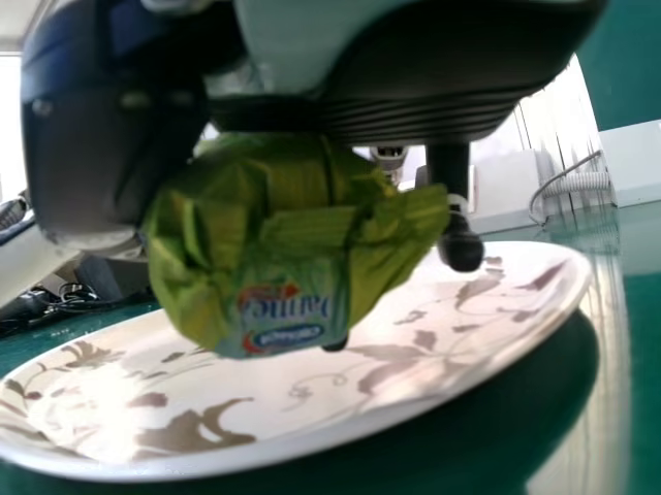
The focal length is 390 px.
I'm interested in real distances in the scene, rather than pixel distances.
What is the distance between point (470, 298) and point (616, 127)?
469 millimetres

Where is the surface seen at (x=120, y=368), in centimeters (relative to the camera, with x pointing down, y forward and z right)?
(6.2, 17.5, -12.0)

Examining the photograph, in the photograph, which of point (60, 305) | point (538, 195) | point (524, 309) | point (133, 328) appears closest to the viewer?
point (524, 309)

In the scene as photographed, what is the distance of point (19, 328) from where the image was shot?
19.20 inches

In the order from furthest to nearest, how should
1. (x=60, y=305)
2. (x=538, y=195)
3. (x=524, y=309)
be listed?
(x=60, y=305)
(x=538, y=195)
(x=524, y=309)

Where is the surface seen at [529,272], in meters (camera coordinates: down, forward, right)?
(0.012, 0.180, 0.087)

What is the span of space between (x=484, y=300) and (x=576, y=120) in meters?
0.47

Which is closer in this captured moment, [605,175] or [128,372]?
[128,372]

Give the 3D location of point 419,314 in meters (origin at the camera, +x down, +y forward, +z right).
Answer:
(0.029, 0.169, 0.030)

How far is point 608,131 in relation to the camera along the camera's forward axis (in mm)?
451

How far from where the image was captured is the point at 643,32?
40.7 cm

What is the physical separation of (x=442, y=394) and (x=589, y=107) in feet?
1.85

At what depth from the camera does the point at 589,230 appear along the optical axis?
1.079ft

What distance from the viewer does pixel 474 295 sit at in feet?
0.58

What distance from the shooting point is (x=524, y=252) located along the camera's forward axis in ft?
0.68

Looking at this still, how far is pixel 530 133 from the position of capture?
1.746 feet

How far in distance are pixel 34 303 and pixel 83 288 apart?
0.467ft

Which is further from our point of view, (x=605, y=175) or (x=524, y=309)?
(x=605, y=175)

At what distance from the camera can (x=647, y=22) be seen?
1.309 feet

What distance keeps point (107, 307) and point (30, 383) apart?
489 millimetres

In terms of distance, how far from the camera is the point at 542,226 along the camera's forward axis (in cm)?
43.0
